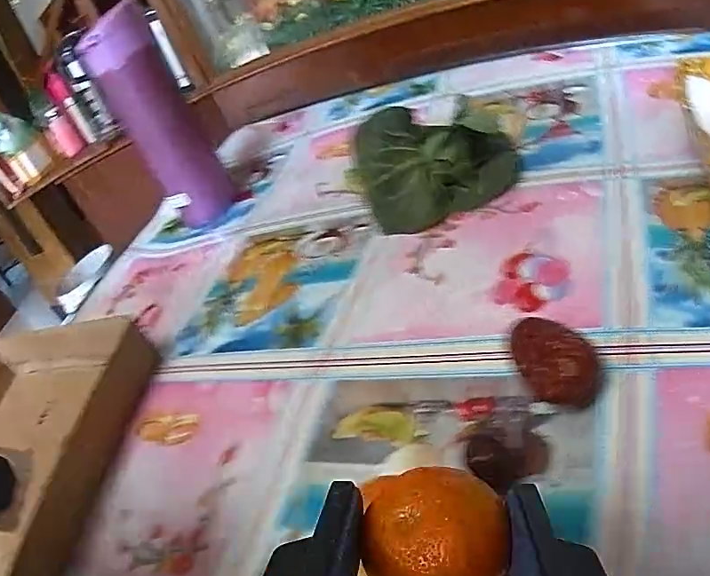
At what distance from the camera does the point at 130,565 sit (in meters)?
0.221

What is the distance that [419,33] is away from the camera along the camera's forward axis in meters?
1.135

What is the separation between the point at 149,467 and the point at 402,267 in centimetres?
17.9

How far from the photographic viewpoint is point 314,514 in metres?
0.204

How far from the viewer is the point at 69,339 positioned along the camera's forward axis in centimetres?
35.3

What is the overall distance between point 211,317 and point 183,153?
18.5cm

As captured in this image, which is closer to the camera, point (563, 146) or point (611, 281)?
point (611, 281)

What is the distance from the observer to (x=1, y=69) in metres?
1.721

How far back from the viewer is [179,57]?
140.5 centimetres

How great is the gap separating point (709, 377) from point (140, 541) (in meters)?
0.263

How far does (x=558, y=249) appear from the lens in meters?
0.262

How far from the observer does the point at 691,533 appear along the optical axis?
0.133 metres

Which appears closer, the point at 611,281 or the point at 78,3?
the point at 611,281

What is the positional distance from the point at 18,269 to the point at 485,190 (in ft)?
15.094

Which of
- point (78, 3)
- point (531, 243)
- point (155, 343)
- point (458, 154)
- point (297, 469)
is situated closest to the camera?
point (297, 469)

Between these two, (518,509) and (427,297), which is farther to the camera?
(427,297)

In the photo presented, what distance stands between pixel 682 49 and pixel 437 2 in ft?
2.761

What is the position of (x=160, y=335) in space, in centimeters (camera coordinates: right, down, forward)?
(-14.0, 3.0, 37.2)

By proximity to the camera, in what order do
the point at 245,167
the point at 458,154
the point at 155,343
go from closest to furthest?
the point at 458,154
the point at 155,343
the point at 245,167

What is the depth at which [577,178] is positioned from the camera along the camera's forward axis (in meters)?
0.306

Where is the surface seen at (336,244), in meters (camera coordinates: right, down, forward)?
(-0.012, -0.029, 0.359)

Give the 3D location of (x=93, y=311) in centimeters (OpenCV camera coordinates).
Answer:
(-23.8, 1.5, 45.5)

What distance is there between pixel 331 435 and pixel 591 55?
38.6cm
